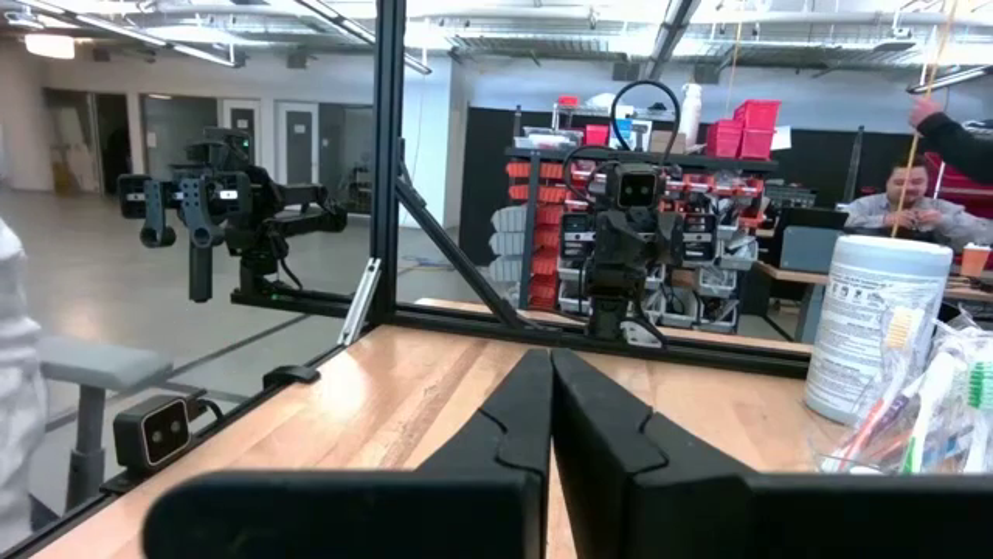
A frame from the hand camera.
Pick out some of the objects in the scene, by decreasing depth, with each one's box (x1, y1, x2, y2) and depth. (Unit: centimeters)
gray storage bin: [489, 255, 521, 283], 288.4 cm
gray storage bin: [492, 205, 528, 233], 283.6 cm
metal shelving rack: [506, 148, 777, 309], 264.4 cm
gray storage bin: [661, 287, 700, 329], 233.4 cm
white bottle: [678, 82, 701, 151], 230.8 cm
gray storage bin: [698, 304, 740, 334], 227.9 cm
orange cup: [960, 244, 990, 278], 219.5 cm
red storage bin: [706, 120, 743, 158], 215.1 cm
red storage bin: [737, 129, 776, 160], 212.6 cm
red storage bin: [734, 99, 780, 130], 210.9 cm

